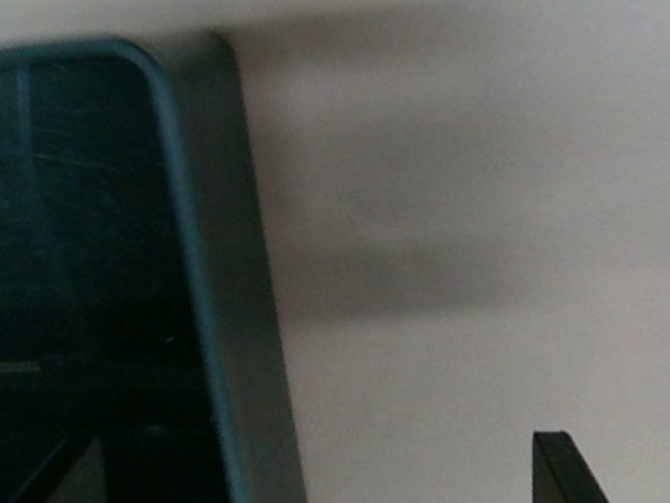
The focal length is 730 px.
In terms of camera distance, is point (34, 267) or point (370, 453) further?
point (370, 453)

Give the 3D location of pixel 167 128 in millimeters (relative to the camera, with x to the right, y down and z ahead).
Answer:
(-38, -29, 167)

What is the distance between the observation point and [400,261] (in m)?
0.283

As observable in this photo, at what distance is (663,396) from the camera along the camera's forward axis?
0.968 ft

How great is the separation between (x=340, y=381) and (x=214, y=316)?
0.423 feet

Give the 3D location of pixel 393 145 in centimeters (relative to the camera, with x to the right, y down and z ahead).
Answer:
(2.2, -3.9, 26.5)

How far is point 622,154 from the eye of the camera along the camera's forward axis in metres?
0.258

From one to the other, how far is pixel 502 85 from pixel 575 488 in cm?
16.2

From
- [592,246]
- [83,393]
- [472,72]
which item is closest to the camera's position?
[472,72]

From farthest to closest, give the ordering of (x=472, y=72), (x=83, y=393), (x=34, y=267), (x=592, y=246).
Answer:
(x=83, y=393) > (x=34, y=267) > (x=592, y=246) > (x=472, y=72)

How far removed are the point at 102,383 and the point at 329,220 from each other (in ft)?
0.395

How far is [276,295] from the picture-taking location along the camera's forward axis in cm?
29.5

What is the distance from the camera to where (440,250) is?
0.918 ft

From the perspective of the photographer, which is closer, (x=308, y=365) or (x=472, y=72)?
(x=472, y=72)

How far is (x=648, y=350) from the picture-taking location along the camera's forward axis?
0.287 metres

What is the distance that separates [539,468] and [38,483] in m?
0.093

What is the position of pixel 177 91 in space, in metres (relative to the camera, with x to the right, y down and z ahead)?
(-0.037, -0.037, 0.168)

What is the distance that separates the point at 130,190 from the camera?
0.913 ft

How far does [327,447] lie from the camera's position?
1.053ft

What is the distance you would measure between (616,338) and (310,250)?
126 millimetres

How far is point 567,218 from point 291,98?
112 millimetres

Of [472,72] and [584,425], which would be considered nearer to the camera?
[472,72]

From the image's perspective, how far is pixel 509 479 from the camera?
0.318m
